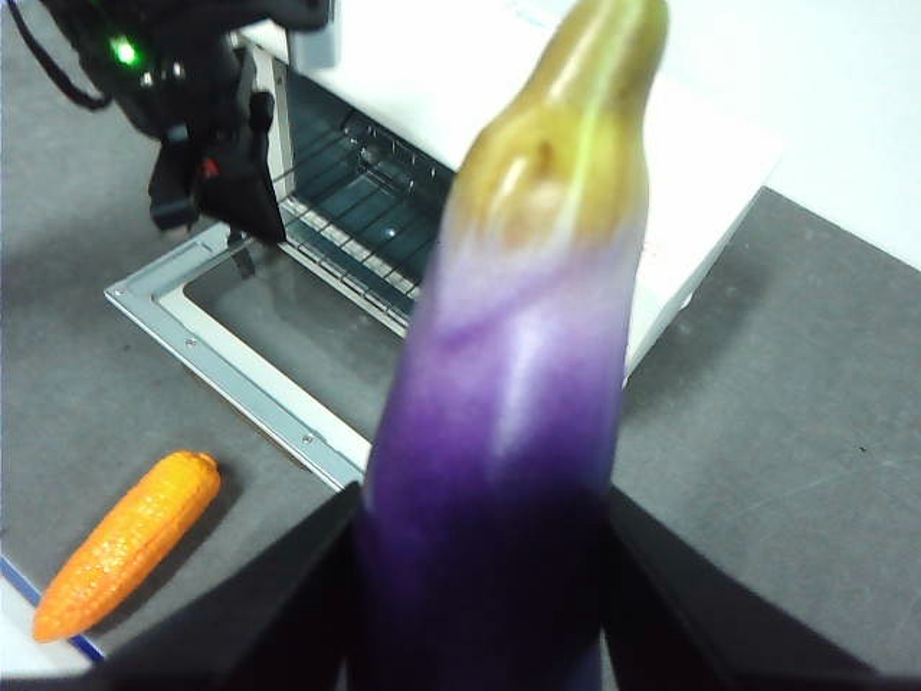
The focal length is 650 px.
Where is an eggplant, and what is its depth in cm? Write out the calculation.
Position in the image: (524, 390)
Edges: (408, 333), (624, 356)
Apparent size = √((624 - 408)² + (356 - 333)²) = 217 px
Physical size ≈ 3.1 cm
Depth = focal length × physical size / apparent size = 650 × 3.1 / 217 = 9.3 cm
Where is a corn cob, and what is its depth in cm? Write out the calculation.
Position in the image: (130, 542)
Edges: (98, 524), (152, 574)
Apparent size = √((152 - 98)² + (574 - 524)²) = 74 px
Physical size ≈ 4.5 cm
Depth = focal length × physical size / apparent size = 650 × 4.5 / 74 = 39.5 cm
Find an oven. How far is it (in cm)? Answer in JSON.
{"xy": [701, 173], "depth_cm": 44.0}
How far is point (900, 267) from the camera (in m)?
0.74
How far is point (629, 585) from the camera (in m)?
0.09
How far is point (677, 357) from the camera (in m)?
0.61
